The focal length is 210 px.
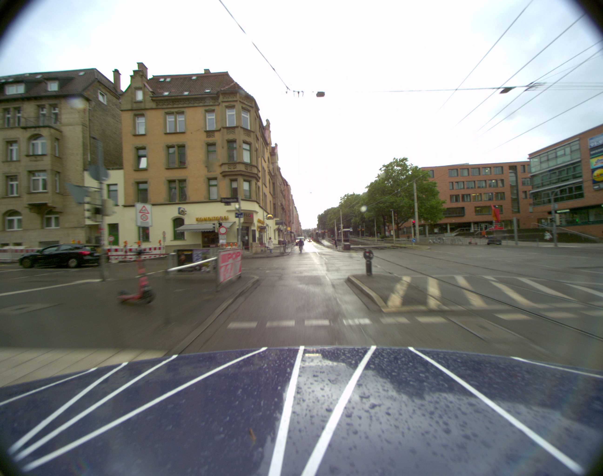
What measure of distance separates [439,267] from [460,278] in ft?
10.1

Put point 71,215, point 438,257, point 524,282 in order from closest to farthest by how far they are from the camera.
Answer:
point 524,282 < point 438,257 < point 71,215

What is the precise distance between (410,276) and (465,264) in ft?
17.4

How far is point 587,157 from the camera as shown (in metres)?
31.9

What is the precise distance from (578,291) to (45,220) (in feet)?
120

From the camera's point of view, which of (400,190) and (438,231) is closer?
(400,190)

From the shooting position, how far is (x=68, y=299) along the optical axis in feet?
19.4

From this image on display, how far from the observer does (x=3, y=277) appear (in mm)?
10150

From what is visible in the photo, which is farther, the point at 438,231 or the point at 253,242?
the point at 438,231

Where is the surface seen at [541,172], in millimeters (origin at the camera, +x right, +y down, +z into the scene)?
(42996, -12310, 38216)

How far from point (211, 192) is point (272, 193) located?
521 inches

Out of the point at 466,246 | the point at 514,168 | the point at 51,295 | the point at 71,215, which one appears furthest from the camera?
the point at 514,168

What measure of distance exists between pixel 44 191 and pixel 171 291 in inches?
999

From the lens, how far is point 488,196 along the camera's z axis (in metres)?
53.0

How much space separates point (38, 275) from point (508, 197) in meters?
77.8

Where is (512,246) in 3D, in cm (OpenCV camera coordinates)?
(2530, 71, 2550)

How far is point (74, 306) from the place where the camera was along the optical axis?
5267 mm

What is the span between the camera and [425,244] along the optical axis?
35.4 m

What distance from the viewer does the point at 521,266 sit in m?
10.7

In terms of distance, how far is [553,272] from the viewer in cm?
920

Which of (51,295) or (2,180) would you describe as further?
(2,180)

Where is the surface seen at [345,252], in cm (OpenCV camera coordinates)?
(497, 148, 2477)

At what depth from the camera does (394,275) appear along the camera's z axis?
32.2 feet
